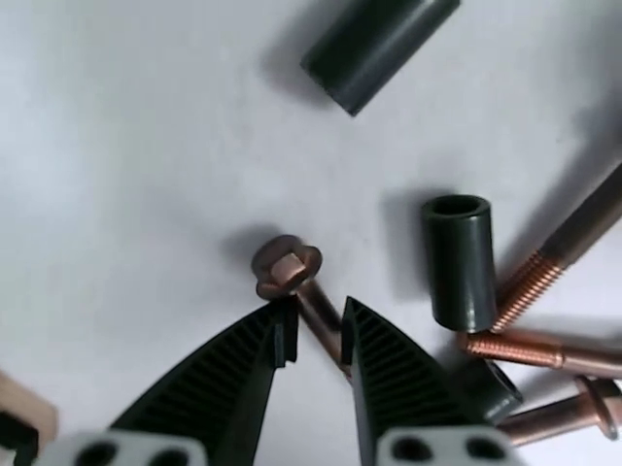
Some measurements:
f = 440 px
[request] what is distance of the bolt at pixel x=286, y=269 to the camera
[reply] 12.6 cm
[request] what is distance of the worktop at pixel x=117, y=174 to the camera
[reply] 12.4 cm
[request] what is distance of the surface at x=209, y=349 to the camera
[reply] 10.4 cm
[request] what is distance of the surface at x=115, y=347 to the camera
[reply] 14.4 cm
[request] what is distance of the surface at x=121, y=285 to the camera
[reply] 13.7 cm
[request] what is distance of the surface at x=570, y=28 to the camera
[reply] 12.1 cm
